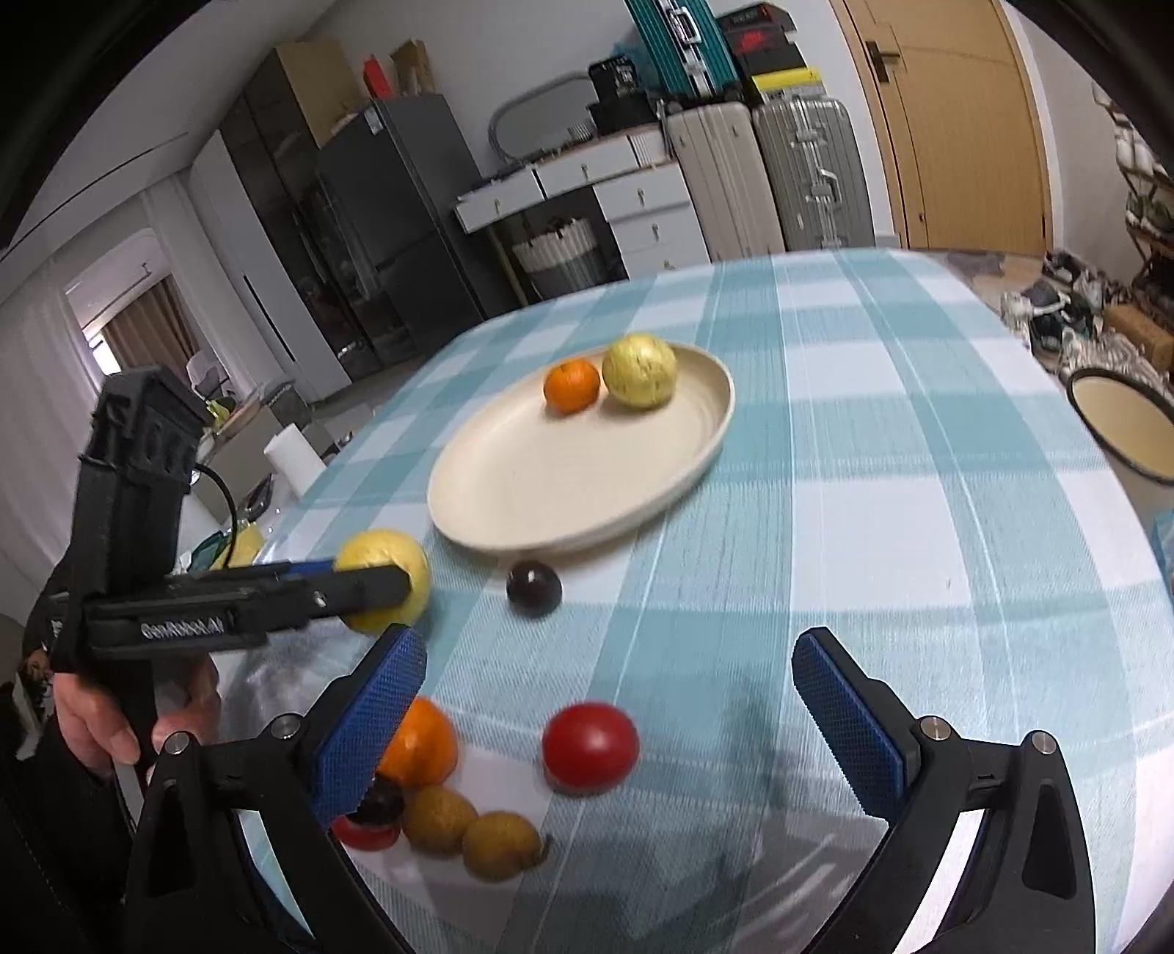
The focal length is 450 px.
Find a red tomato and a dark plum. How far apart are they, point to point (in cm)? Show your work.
Red tomato: pixel (589, 747), depth ≈ 12.1 cm
Dark plum: pixel (534, 588), depth ≈ 18.9 cm
Difference across the image ≈ 4.5 cm
Depth difference = 18.9 - 12.1 = 6.8 cm
Total distance = √(difference across the image² + depth difference²) = √(4.5² + 6.8²) = 8.2 cm
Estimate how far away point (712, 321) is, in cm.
36.7
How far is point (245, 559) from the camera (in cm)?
49.0
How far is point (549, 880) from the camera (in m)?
0.112
